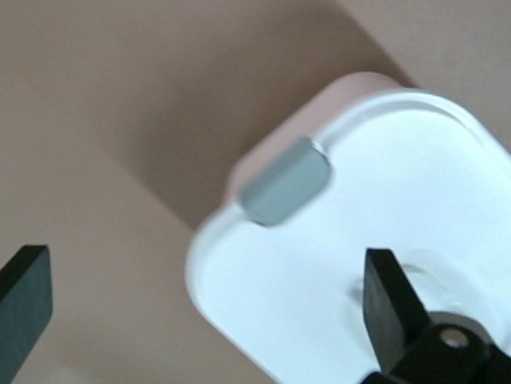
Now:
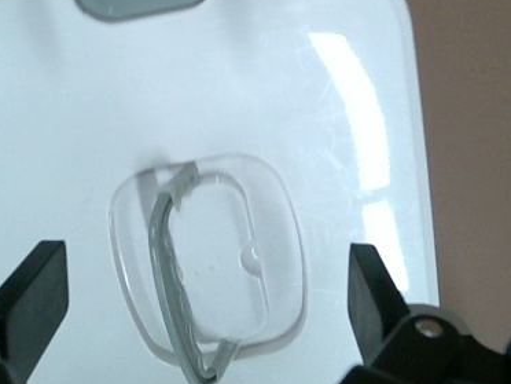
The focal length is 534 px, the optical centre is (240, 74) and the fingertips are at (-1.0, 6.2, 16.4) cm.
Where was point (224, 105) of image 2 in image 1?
[380, 228]
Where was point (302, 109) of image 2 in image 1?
[435, 203]
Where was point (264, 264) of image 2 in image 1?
[466, 305]
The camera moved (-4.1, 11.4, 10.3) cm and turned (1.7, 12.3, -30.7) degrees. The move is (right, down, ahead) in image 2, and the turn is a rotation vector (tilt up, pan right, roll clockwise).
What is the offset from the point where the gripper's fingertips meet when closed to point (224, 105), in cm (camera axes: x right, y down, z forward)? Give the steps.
Same point in image 1: (380, 228)
Lens distortion: small
Corrected for the turn = (380, 228) rotated by (-1.7, -12.3, 30.7) degrees = (168, 262)
Disparity in y = 262 - 105 = 157 px
Pixels from centre = 262 - 74 = 188 px
Depth = (focal length * move down - pixels from centre * move ahead) / disparity = (534 * 11.4 - 188 * 10.3) / 157 = (6087.6 - 1936.4) / 157 = 4151.2 / 157 = 26.4 cm
Right of the camera = (x - centre x) * depth / focal length = (224 - 240) * 26.4 / 534 = -0.8 cm
Down from the camera = (y - centre y) * depth / focal length = (105 - 74) * 26.4 / 534 = 1.5 cm
Offset = (right, down, depth) - fingertips = (-0.8, 1.5, 26.4) - (-1.0, 6.2, 16.4) = (0.2, -4.7, 10.0) cm
Would closing now pinch that exact spot? no
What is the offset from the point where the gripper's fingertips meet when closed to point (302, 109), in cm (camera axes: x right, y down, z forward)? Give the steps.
Same point in image 1: (435, 203)
Lens distortion: small
Corrected for the turn = (435, 203) rotated by (-1.7, -12.3, 30.7) degrees = (226, 264)
Disparity in y = 264 - 109 = 155 px
Pixels from centre = 264 - 74 = 190 px
Depth = (focal length * move down - pixels from centre * move ahead) / disparity = (534 * 11.4 - 190 * 10.3) / 155 = (6087.6 - 1957) / 155 = 4130.6 / 155 = 26.6 cm
Right of the camera = (x - centre x) * depth / focal length = (302 - 240) * 26.6 / 534 = 3.1 cm
Down from the camera = (y - centre y) * depth / focal length = (109 - 74) * 26.6 / 534 = 1.7 cm
Offset = (right, down, depth) - fingertips = (3.1, 1.7, 26.6) - (-1.0, 6.2, 16.4) = (4.1, -4.5, 10.2) cm
Would closing now pinch that exact spot? no
